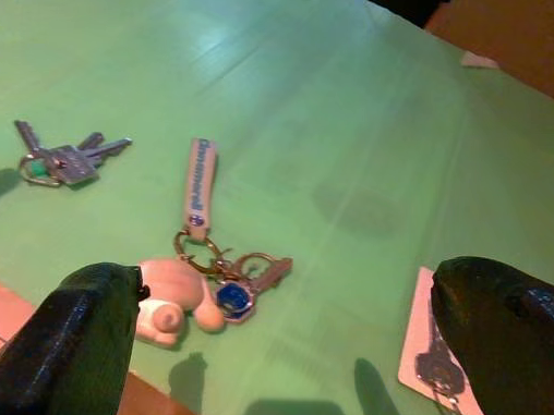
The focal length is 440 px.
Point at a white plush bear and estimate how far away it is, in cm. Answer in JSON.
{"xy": [179, 289], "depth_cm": 18.8}
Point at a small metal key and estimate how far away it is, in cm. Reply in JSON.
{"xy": [235, 297], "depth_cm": 21.4}
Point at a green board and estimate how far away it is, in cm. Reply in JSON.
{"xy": [378, 159], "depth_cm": 31.5}
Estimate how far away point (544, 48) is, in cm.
44.3
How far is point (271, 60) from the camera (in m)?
0.355
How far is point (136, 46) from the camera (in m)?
0.320
